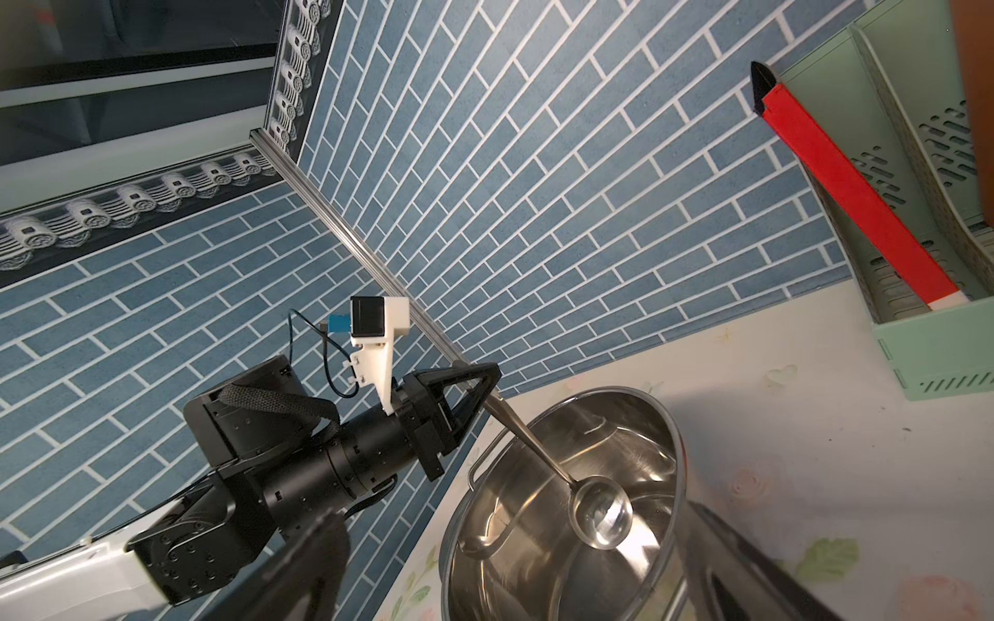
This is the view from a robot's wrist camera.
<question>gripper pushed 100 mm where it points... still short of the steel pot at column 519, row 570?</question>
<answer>yes</answer>
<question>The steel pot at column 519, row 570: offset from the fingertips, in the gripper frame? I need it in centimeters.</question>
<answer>Go 1.9 cm right, 34.4 cm down and 18.6 cm forward.</answer>
